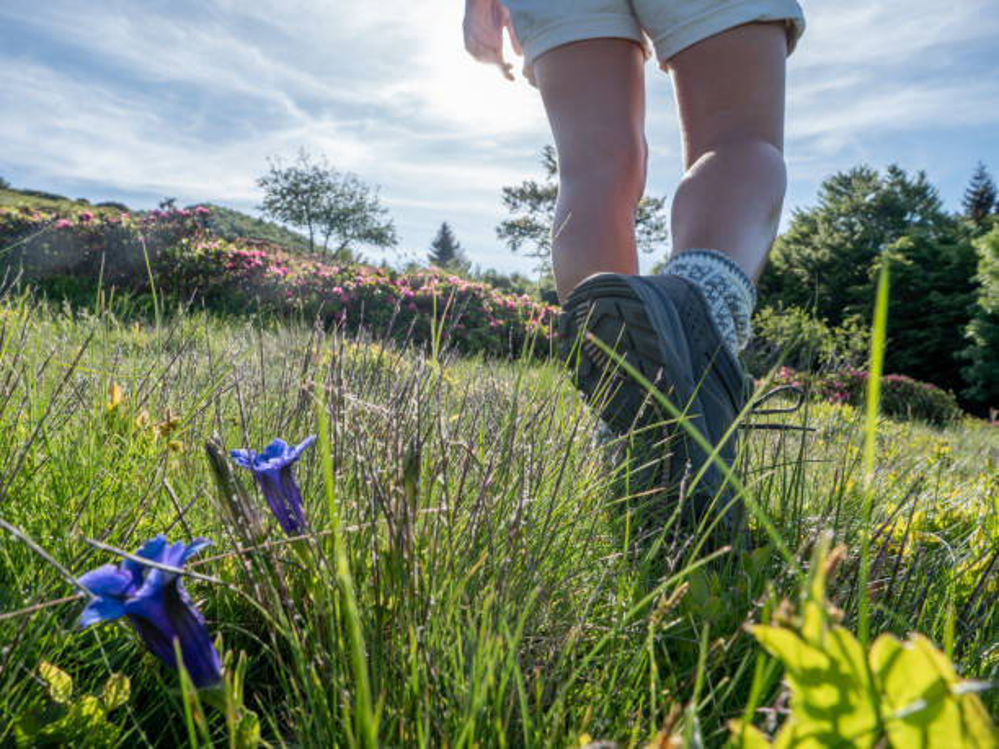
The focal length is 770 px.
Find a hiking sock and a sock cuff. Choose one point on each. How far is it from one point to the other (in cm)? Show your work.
Hiking sock: at (720, 291), depth ≈ 74.2 cm
Sock cuff: at (715, 263), depth ≈ 75.1 cm
Gap across the image ≈ 2.8 cm
Depth gap = 75.1 − 74.2 = 0.9 cm
Distance = √(gap across the image² + depth gap²) = √(2.8² + 0.9²) = 2.9 cm
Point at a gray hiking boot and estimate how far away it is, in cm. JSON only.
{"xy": [679, 374], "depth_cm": 65.5}
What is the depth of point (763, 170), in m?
0.771
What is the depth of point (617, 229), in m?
0.845
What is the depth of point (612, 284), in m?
0.677
